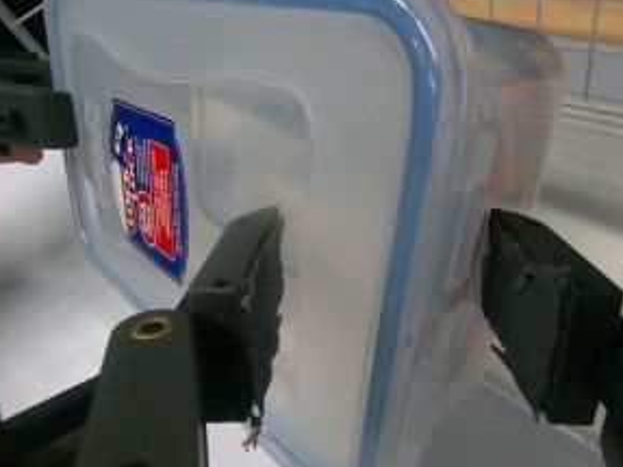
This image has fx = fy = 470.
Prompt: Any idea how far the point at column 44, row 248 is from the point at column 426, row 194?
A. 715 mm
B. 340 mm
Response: B. 340 mm

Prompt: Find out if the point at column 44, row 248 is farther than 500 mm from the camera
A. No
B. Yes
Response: A. No

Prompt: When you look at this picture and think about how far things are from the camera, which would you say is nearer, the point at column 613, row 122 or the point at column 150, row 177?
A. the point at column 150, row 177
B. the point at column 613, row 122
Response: A. the point at column 150, row 177

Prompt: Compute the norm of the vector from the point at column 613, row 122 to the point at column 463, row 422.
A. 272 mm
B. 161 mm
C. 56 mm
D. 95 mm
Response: B. 161 mm

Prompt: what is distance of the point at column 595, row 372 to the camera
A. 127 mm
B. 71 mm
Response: B. 71 mm

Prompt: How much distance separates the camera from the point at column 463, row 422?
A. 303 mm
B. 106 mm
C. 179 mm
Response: C. 179 mm

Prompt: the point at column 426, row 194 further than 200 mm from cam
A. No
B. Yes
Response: A. No

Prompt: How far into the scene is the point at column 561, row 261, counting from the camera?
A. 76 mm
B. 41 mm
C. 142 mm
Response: A. 76 mm

